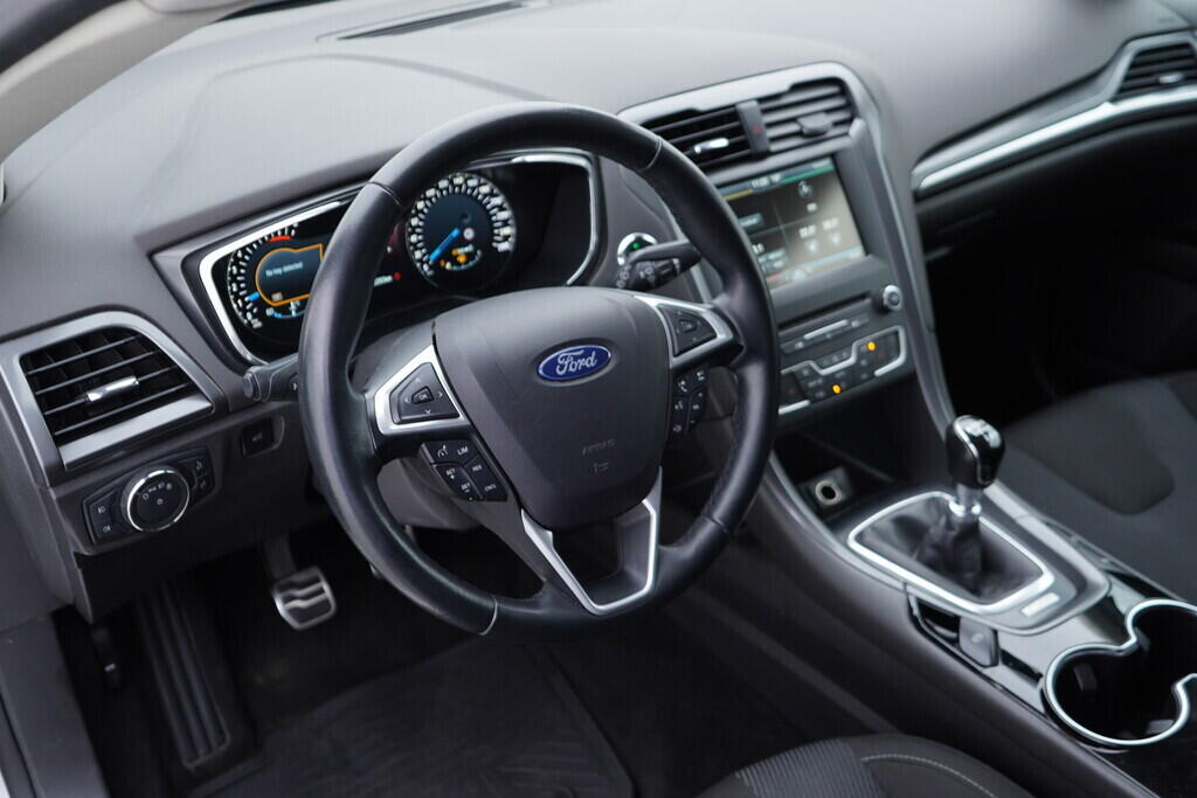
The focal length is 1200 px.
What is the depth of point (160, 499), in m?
0.867
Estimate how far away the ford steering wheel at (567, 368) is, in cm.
87.1
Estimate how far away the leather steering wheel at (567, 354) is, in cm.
87.1
